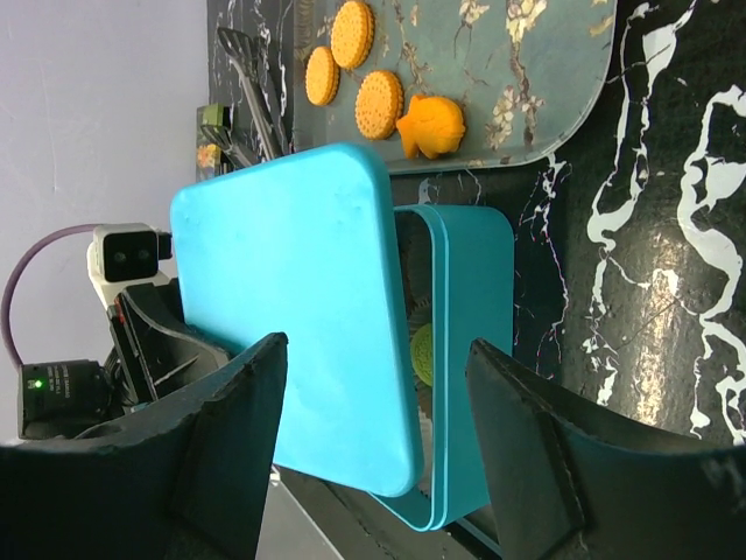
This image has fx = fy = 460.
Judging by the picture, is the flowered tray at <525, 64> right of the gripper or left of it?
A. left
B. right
B.

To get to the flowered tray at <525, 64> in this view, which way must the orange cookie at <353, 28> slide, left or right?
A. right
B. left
A.

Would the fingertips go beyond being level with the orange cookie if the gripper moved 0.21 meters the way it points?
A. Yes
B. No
B.

